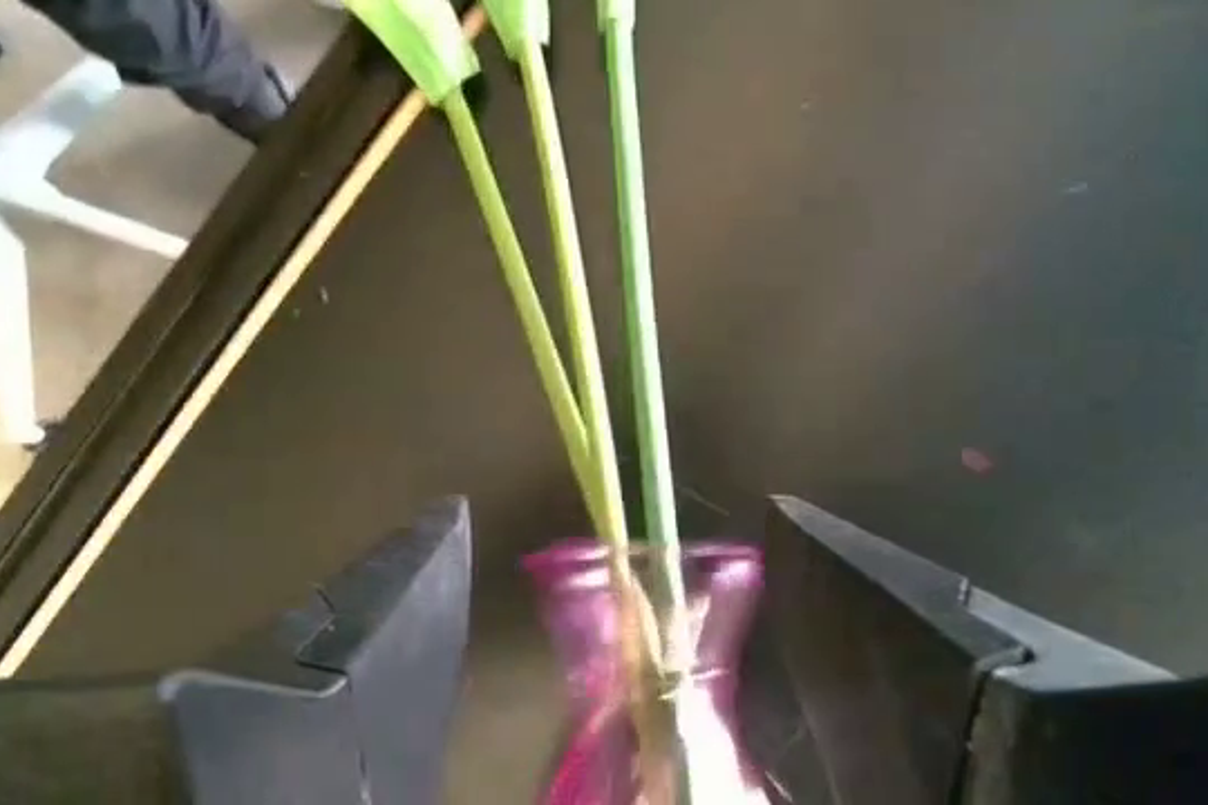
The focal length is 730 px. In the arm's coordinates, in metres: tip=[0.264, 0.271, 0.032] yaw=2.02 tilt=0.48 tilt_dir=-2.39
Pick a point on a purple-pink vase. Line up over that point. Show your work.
Purple-pink vase: at (584, 616)
Spot straight below the gripper: (642, 514)
Error right in the image ≈ -0.011 m
Error up in the image ≈ -0.019 m
Image right, in the arm's axes = (cos(yaw), sin(yaw)) = (cos(2.02), sin(2.02)) = (-0.434, 0.901)
Image up, in the arm's axes = (-sin(yaw), cos(yaw)) = (-0.901, -0.434)
Move = error right × image right + error up × image up = -0.011 × (-0.434, 0.901) + (-0.019) × (-0.901, -0.434) = (0.022, -0.002) m
New position = tip + move = (0.264, 0.271) + (0.022, -0.002) = (0.286, 0.269) m
Length of the move = √(0.022² + (-0.002)²) = 0.022 m
Lined up before the move (within 0.02 m)? 0.022 ≥ 0.02, so no
